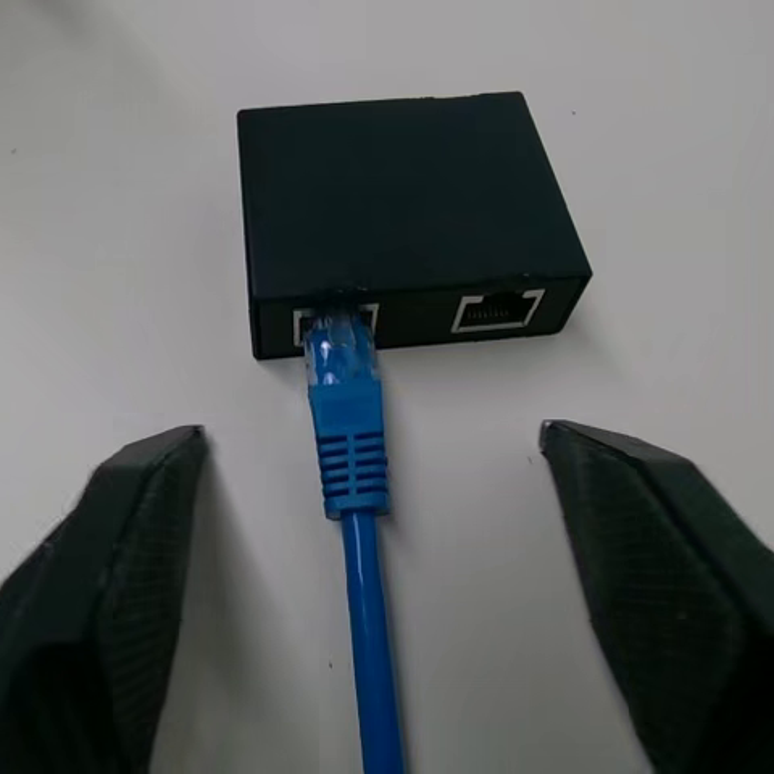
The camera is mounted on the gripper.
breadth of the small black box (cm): 5.6
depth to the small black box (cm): 11.0
